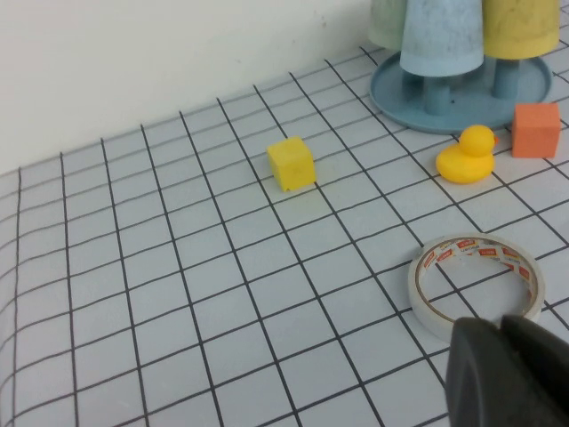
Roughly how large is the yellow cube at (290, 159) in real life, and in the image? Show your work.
Physical span ≈ 4.6 cm
Opposite edges: (283, 141), (301, 187)
Apparent span = √((301 - 283)² + (187 - 141)²) = 49 px
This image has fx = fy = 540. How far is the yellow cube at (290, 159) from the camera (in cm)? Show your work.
Distance = focal length · physical span / apparent span = 540 · 4.6 / 49 = 50.7 cm
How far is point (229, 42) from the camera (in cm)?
62.7
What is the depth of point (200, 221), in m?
0.506
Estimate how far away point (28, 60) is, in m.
0.559
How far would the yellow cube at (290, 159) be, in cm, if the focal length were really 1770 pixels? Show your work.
Distance = focal length · physical span / apparent span = 1770 · 4.6 / 49 = 166.2 cm
